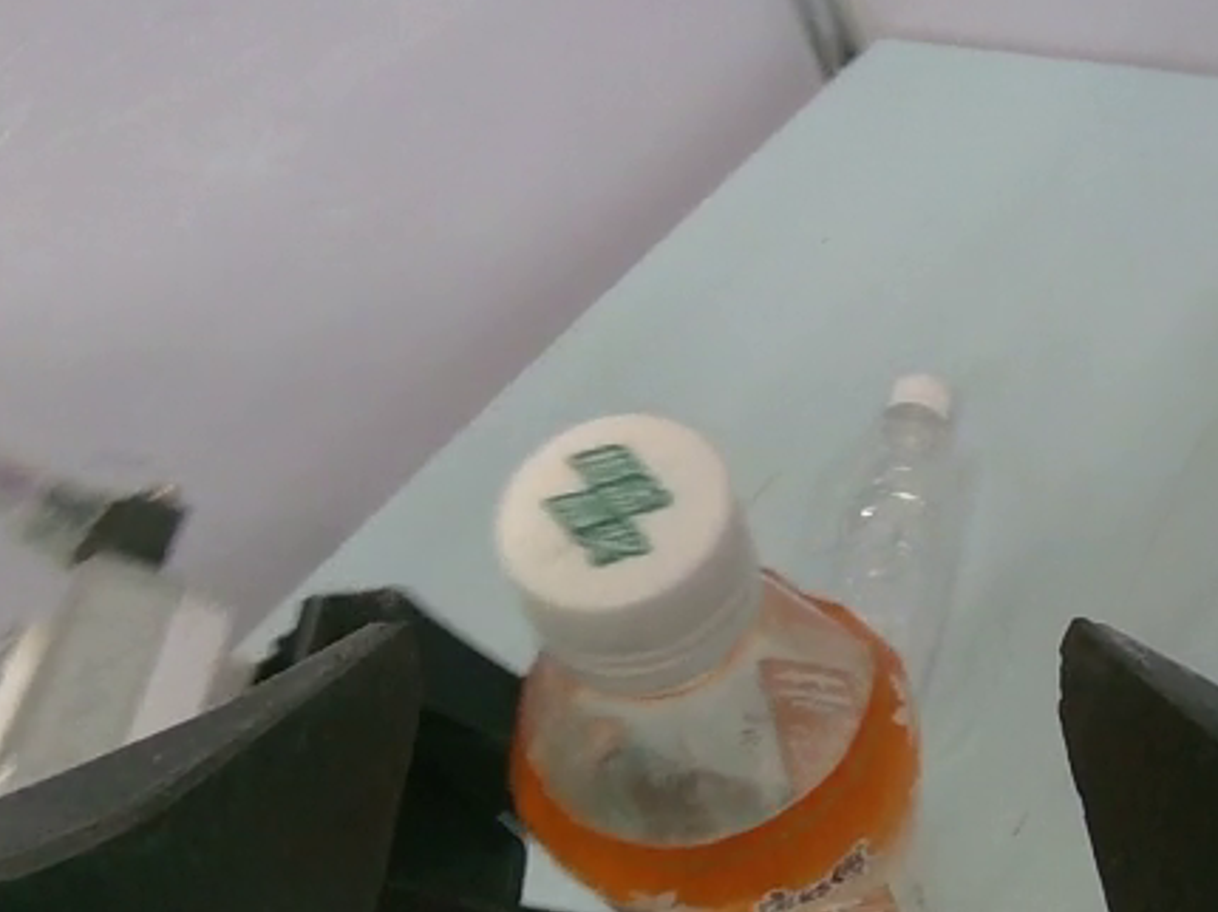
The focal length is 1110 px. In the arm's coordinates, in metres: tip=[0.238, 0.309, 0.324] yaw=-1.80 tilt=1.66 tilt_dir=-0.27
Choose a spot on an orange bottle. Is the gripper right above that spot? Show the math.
Orange bottle: pixel (715, 757)
Where the gripper would land: (734, 647)
Offset right in the picture: about -0.012 m
Offset up in the picture: about -0.003 m
Picture right, in the arm's axes = (cos(yaw), sin(yaw)) = (cos(-1.80), sin(-1.80)) = (-0.227, -0.974)
Picture up, in the arm's axes = (-sin(yaw), cos(yaw)) = (0.974, -0.227)
Move = offset right * picture right + offset up * picture up = -0.012 * (-0.227, -0.974) + (-0.003) * (0.974, -0.227) = (0.000, 0.012) m
New position = tip + move = (0.238, 0.309) + (0.000, 0.012) = (0.238, 0.321) m
Length of the move = sqrt(0.000^2 + 0.012^2) = 0.012 m
Lined up (within 0.02 m)? 0.012 < 0.02, so yes
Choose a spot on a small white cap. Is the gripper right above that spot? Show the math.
Small white cap: pixel (916, 389)
Where the gripper would land: (734, 647)
Offset right in the picture: about -0.012 m (measured in the arm's xy plane; from this camera angle, the point appears right of the landing spot)
Offset up in the picture: about 0.343 m
Picture right, in the arm's axes = (cos(yaw), sin(yaw)) = (cos(-1.80), sin(-1.80)) = (-0.227, -0.974)
Picture up, in the arm's axes = (-sin(yaw), cos(yaw)) = (0.974, -0.227)
Move = offset right * picture right + offset up * picture up = -0.012 * (-0.227, -0.974) + 0.343 * (0.974, -0.227) = (0.337, -0.066) m
New position = tip + move = (0.238, 0.309) + (0.337, -0.066) = (0.575, 0.243) m
Length of the move = sqrt(0.337^2 + (-0.066)^2) = 0.343 m
Lined up (within 0.02 m)? 0.343 >= 0.02, so no
